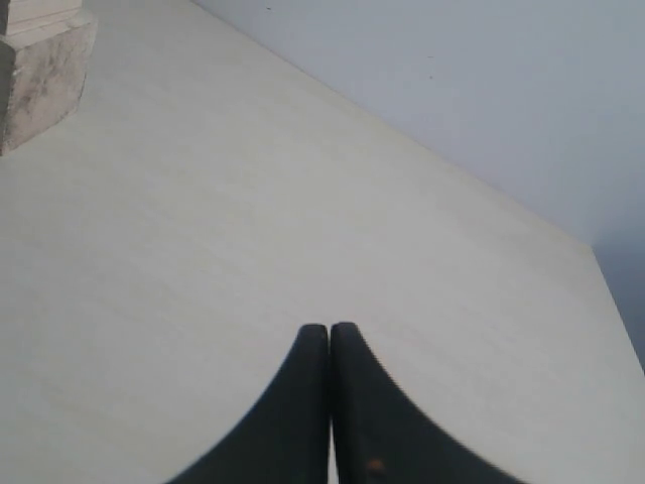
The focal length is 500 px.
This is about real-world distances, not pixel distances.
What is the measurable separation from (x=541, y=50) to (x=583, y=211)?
237 mm

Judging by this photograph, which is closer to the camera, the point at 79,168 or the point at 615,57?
the point at 79,168

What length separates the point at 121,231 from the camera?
1.051 ft

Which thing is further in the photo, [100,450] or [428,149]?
[428,149]

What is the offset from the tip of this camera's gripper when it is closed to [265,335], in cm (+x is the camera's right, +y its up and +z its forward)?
(-3.7, -3.9, 20.1)

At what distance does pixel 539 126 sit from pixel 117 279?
0.522 metres

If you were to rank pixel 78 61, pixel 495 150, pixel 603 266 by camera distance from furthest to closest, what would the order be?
pixel 603 266, pixel 495 150, pixel 78 61

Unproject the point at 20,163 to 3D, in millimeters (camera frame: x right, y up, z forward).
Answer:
(-190, 37, 317)

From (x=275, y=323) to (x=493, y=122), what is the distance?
1.383 feet

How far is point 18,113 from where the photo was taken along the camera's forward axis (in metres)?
0.298

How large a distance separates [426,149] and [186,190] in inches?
14.82

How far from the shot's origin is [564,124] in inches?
23.74

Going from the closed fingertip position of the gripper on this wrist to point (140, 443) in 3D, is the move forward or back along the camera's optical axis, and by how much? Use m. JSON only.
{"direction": "forward", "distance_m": 0.122}

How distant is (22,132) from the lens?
31.6 centimetres

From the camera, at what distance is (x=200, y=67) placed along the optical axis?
508mm

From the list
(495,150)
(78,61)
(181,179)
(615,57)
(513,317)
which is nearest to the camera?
(78,61)

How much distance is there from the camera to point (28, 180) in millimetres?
311

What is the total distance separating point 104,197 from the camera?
333 mm

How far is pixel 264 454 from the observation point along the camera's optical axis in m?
0.068

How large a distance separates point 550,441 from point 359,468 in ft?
1.297

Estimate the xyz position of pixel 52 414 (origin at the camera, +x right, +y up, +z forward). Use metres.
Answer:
(-0.124, -0.089, 0.231)

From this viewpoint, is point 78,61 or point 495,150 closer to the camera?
point 78,61

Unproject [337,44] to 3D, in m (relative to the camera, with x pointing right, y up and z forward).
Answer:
(0.019, 0.212, 0.594)

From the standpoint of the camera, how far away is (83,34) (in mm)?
314

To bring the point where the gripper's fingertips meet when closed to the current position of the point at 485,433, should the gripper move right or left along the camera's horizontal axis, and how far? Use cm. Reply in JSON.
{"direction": "right", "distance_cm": 11.6}

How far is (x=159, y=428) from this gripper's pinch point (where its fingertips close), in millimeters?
170

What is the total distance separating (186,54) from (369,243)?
0.271 m
